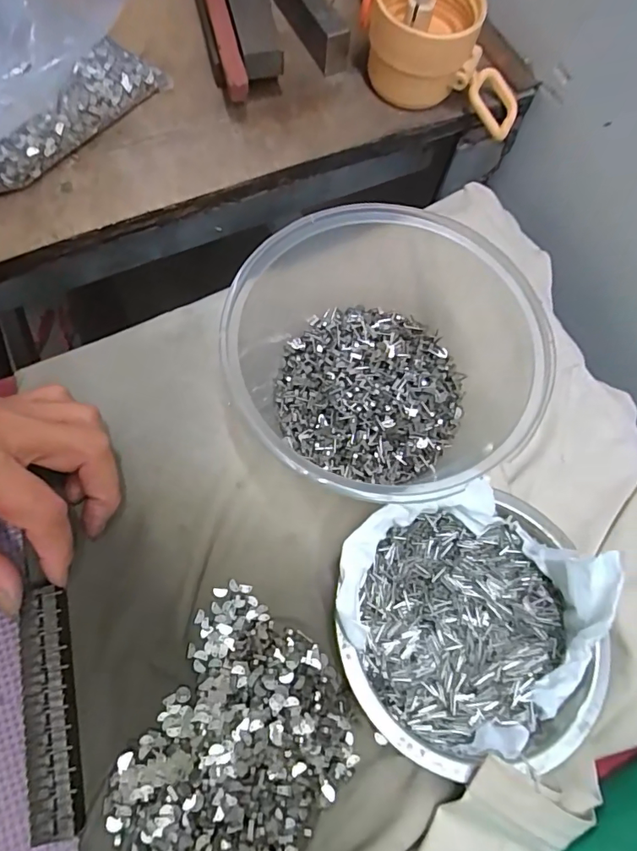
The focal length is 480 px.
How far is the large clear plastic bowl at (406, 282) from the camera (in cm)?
23.3
